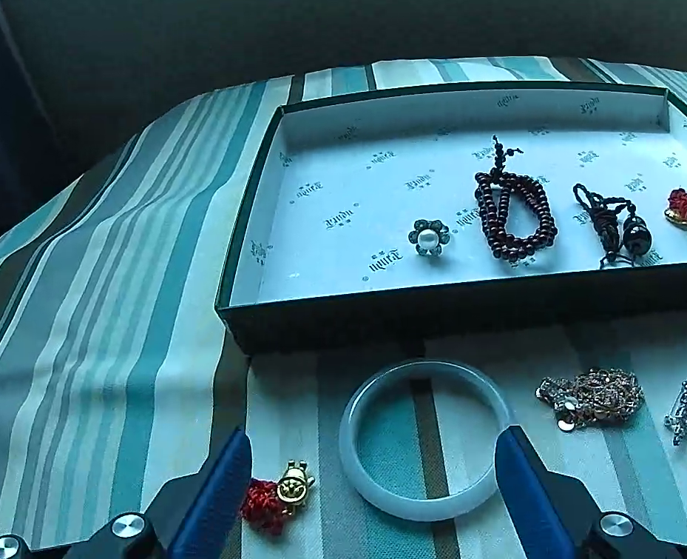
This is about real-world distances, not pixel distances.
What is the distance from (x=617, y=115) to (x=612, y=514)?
362 mm

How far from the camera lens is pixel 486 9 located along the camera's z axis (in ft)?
2.155

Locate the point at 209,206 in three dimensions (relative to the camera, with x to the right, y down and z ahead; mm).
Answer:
(-98, -54, 321)

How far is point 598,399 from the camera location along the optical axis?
16.0 centimetres

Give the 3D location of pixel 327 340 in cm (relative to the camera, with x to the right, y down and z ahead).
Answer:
(-0.7, 2.7, 20.6)

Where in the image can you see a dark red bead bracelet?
[515,209]

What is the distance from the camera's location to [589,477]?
14.5cm

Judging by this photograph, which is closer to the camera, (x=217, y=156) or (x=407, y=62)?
(x=217, y=156)

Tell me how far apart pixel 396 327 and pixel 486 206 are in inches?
3.58

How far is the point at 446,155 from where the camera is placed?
0.313m

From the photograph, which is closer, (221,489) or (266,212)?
(221,489)

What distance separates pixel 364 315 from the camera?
0.634 ft

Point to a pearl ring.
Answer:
(430,238)

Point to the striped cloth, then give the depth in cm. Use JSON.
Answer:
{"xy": [79, 324], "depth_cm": 25.8}

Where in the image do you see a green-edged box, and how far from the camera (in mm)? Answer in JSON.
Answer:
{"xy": [523, 298], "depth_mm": 183}

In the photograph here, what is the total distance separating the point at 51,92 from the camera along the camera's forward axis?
2.363 ft

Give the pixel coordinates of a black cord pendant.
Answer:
(615, 224)

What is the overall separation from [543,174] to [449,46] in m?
0.551

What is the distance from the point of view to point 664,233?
0.226 meters

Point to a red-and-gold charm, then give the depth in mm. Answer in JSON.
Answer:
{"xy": [683, 206], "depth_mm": 219}

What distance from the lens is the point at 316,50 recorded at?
2.366 ft

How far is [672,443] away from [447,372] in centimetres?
10.5

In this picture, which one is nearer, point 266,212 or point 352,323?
point 352,323
